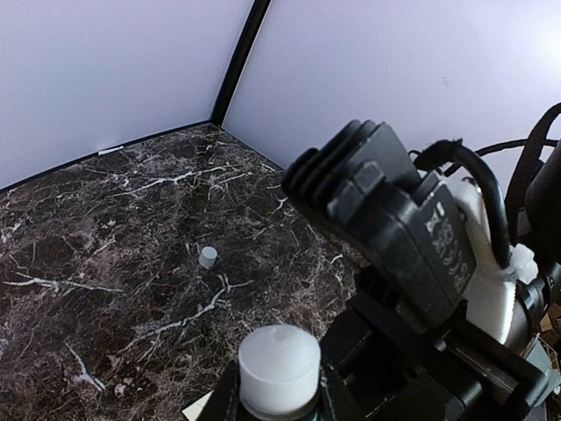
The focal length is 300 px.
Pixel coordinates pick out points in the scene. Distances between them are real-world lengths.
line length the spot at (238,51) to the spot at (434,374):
84.5 centimeters
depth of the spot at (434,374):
9.0 centimeters
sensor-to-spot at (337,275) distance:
54.0 centimeters
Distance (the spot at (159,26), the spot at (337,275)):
59.9 centimeters
